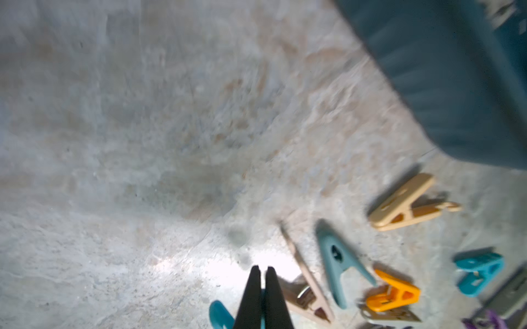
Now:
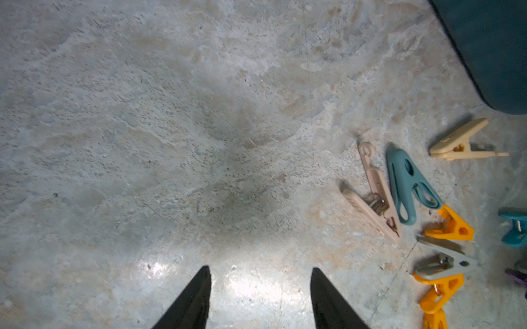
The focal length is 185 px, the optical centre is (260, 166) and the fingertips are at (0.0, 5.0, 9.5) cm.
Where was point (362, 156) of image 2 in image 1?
[287, 242]
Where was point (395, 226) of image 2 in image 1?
[324, 314]
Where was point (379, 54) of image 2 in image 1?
[299, 123]
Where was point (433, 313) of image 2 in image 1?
out of view
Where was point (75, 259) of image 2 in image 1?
out of view
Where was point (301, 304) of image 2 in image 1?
out of view
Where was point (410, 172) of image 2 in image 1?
[338, 259]
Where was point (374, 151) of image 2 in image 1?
[302, 233]
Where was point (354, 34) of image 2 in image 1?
[264, 107]
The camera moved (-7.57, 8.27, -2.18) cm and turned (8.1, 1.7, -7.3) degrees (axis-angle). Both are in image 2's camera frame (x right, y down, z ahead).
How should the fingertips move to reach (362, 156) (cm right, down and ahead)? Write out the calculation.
Match in image 1: (287, 242)
Lens distortion: small
Corrected for the turn = (287, 242) rotated by (-8.1, -1.7, 7.3) degrees = (271, 277)
Shift in y = 277 − 156 = 121 px
Pixels from centre = 277 − 166 = 111 px
Depth = (focal length × move down − pixels from centre × move ahead) ÷ shift = (185 × 8.27 − 111 × (-2.18)) ÷ 121 = (1529.95 − (-241.98)) ÷ 121 = 1771.93 ÷ 121 = 14.6 cm
Right of the camera = (x − centre x) × depth ÷ focal length = (362 − 260) × 14.6 ÷ 185 = 8.0 cm
Down from the camera = (y − centre y) × depth ÷ focal length = (156 − 166) × 14.6 ÷ 185 = -0.8 cm
From the fingertips = (right, down, depth) − fingertips = (8.0, -0.8, 14.6) − (0.0, 5.0, 9.5) = (8.0, -5.8, 5.1) cm
If I closed now, would that point be between the fingertips? no
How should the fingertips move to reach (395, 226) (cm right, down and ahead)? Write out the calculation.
Match in image 1: (324, 314)
Lens distortion: small
Corrected for the turn = (324, 314) rotated by (-8.1, -1.7, 7.3) degrees = (303, 369)
Shift in y = 369 − 226 = 143 px
Pixels from centre = 369 − 166 = 203 px
Depth = (focal length × move down − pixels from centre × move ahead) ÷ shift = (185 × 8.27 − 203 × (-2.18)) ÷ 143 = (1529.95 − (-442.54)) ÷ 143 = 1972.49 ÷ 143 = 13.8 cm
Right of the camera ≈ 10.1 cm
Down from the camera ≈ 4.2 cm
From the fingertips = (right, down, depth) − fingertips = (10.1, 4.2, 13.8) − (0.0, 5.0, 9.5) = (10.1, -0.8, 4.3) cm
If I closed now, would that point be between the fingertips? no
